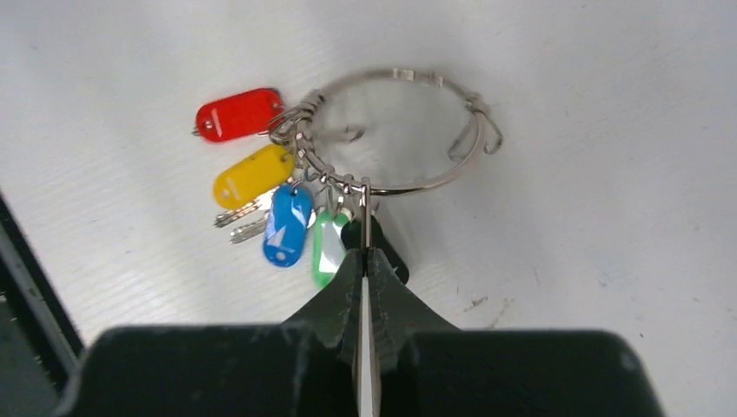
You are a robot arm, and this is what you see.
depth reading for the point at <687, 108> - 7 inches
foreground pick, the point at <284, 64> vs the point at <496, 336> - the point at <496, 336>
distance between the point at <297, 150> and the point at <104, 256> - 5 inches
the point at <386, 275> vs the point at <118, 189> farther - the point at <118, 189>
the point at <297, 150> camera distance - 8 inches
